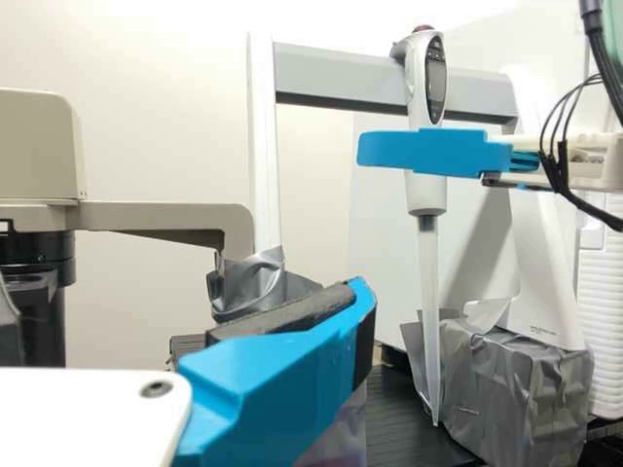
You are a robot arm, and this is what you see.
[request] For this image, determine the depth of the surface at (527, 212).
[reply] 41.5 centimetres.
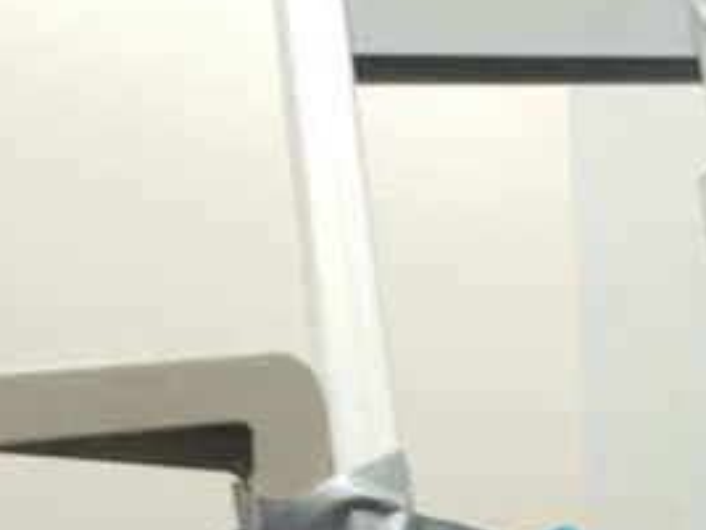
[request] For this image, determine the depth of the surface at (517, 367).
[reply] 121.7 centimetres.
